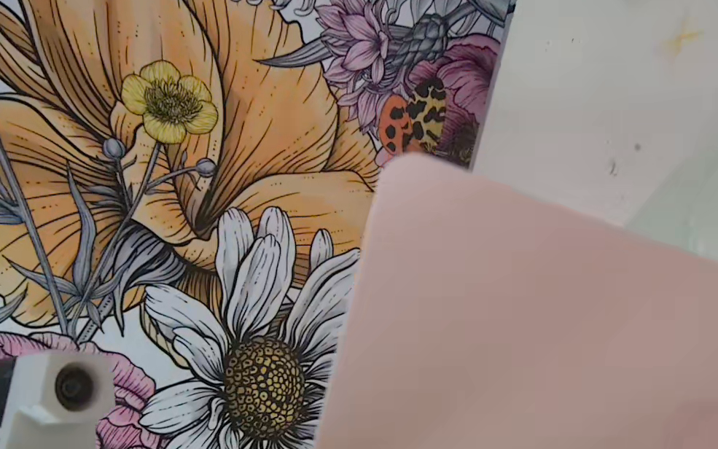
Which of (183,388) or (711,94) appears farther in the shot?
(183,388)

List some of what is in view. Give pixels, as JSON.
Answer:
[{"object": "blurred pink sheet", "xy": [622, 421]}]

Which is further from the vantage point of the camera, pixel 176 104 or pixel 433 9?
pixel 433 9

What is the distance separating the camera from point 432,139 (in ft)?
1.79

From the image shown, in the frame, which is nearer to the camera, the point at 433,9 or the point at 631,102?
the point at 631,102

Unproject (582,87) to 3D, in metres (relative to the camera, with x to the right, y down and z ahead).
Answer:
(0.166, -0.095, 0.355)

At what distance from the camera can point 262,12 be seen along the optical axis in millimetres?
493

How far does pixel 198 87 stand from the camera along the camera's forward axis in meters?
0.48

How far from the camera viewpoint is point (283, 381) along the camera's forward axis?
527 millimetres

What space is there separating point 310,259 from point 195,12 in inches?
8.42

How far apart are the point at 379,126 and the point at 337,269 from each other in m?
0.14

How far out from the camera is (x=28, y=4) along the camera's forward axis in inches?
17.53

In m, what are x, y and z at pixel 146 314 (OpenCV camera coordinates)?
(-0.182, 0.080, 0.488)

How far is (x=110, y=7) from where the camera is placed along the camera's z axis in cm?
46.1

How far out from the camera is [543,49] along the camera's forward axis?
0.41 meters

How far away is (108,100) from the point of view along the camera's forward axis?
1.527 feet

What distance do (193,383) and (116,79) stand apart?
0.822ft

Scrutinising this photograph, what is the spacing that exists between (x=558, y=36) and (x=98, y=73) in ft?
1.19
